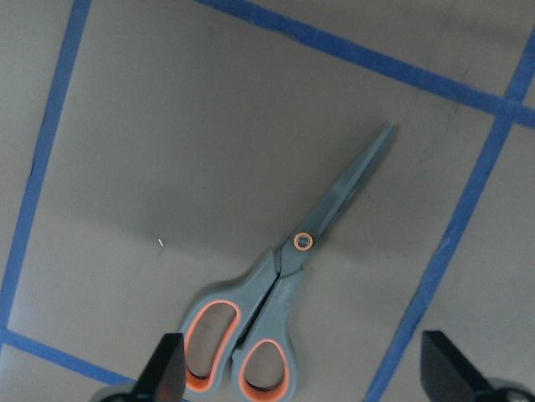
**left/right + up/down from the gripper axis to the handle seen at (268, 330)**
0.5 in left, then 1.1 in down

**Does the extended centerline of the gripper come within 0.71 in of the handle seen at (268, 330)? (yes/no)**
no

